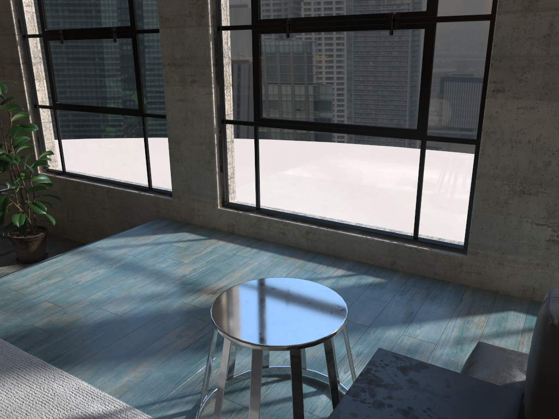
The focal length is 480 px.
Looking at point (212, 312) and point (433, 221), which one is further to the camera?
point (433, 221)

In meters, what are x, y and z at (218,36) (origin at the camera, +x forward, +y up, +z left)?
(3.28, 1.17, 0.42)

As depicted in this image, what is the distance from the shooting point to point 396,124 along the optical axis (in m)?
2.81

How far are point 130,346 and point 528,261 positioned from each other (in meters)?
2.05

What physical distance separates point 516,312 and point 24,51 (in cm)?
449

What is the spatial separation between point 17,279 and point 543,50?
10.2 ft

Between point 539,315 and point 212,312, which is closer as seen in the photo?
point 539,315

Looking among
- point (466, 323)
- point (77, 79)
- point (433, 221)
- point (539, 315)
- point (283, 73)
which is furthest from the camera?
point (77, 79)

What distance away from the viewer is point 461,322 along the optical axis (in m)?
2.39

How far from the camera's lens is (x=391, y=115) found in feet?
9.22

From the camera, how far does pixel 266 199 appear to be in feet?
11.3

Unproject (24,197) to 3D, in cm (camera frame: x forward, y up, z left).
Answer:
(500, 12, 264)

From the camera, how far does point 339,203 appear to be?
10.3 ft

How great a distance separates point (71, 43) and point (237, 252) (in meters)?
2.40

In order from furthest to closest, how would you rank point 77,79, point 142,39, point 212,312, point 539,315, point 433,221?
point 77,79
point 142,39
point 433,221
point 212,312
point 539,315

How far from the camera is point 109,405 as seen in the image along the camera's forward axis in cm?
184

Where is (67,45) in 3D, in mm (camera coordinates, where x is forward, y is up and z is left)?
(4130, 1404, 1809)

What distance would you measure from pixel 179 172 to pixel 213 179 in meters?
0.33

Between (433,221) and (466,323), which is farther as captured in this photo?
(433,221)

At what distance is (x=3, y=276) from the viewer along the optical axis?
3.26 m

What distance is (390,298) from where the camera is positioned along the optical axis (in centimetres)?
263

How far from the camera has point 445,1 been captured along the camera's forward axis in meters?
2.50

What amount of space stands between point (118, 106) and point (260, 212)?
156 cm
